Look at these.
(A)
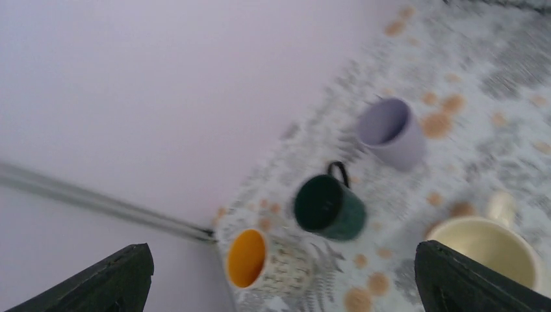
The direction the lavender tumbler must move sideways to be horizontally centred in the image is left.
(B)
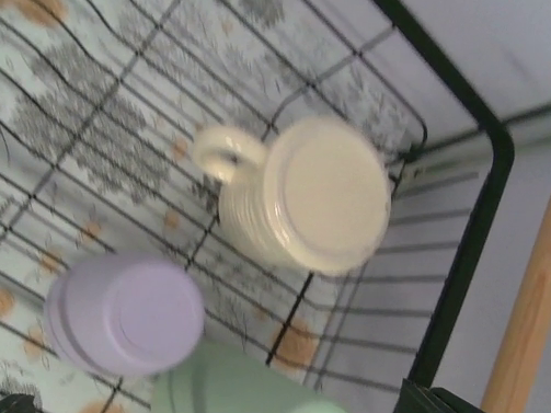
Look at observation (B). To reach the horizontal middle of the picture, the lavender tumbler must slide right.
